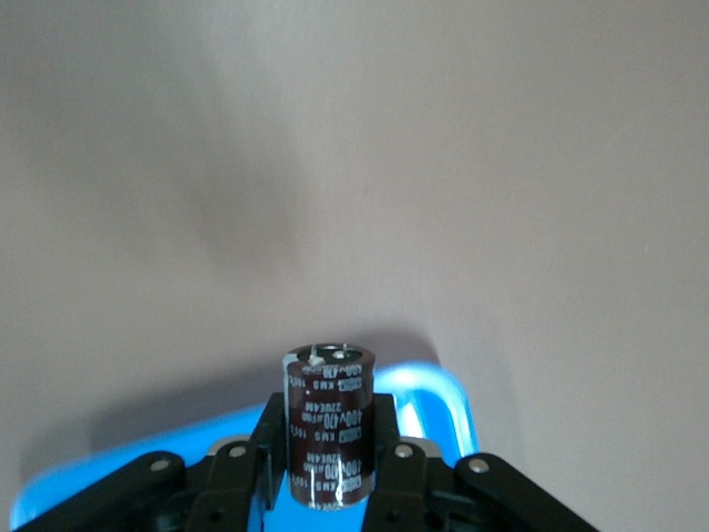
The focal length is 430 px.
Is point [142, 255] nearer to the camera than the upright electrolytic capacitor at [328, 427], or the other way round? I'd say the upright electrolytic capacitor at [328, 427].
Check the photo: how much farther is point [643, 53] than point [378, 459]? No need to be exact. Roughly 13 cm.
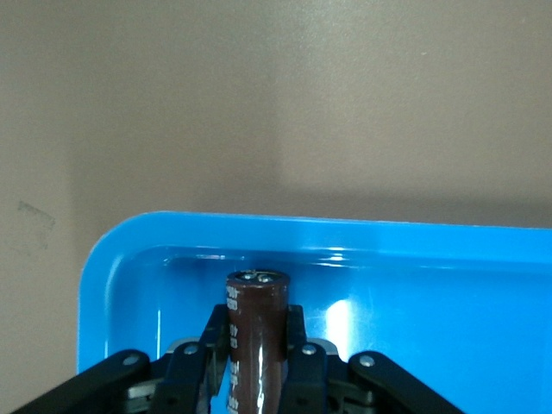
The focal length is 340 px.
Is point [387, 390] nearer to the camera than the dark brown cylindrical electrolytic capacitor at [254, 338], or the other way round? I'd say point [387, 390].
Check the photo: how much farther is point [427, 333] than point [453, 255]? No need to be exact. Roughly 3 cm.
